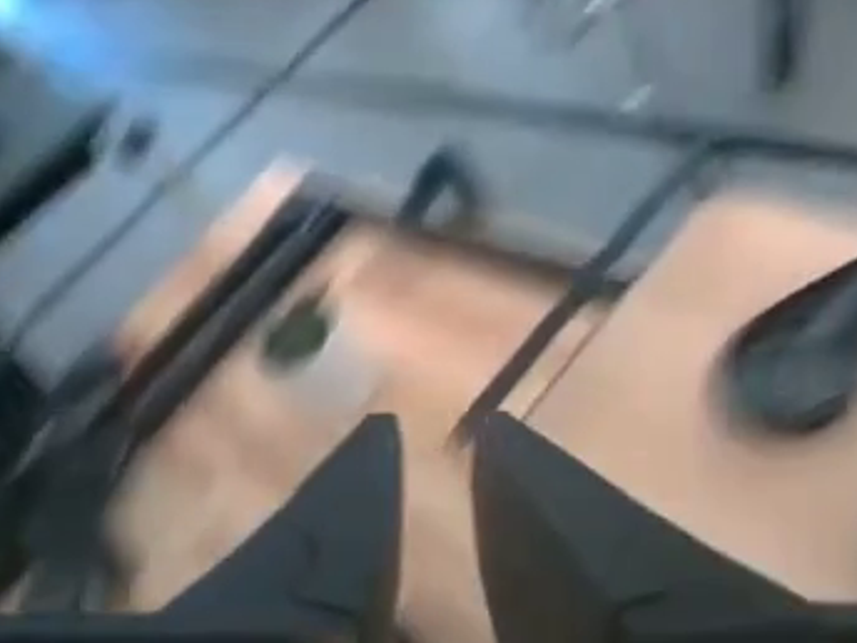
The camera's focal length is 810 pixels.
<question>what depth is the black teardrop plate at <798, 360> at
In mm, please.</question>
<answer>323 millimeters</answer>
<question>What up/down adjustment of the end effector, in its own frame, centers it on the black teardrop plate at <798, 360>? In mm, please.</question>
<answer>down 77 millimeters</answer>
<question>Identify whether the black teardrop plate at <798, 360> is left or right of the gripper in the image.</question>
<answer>right</answer>
